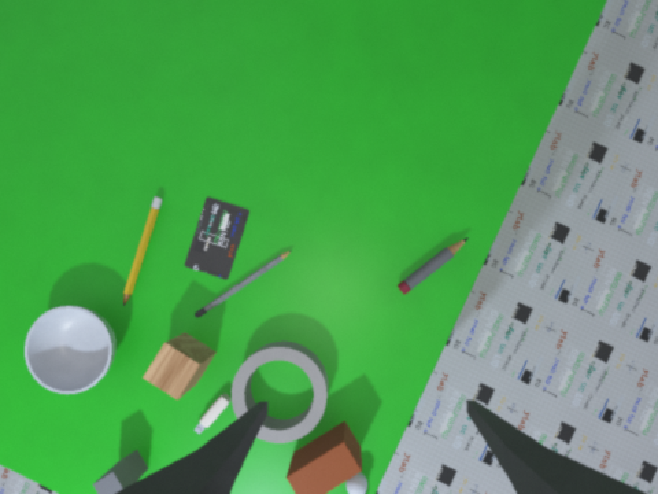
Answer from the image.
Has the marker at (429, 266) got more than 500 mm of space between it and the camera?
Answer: no
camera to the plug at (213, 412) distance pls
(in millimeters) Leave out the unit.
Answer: 389
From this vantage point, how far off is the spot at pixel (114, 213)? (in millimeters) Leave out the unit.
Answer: 414
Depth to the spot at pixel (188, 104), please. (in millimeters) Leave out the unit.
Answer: 409
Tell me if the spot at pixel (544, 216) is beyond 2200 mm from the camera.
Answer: no
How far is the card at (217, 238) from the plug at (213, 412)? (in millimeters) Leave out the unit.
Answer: 197
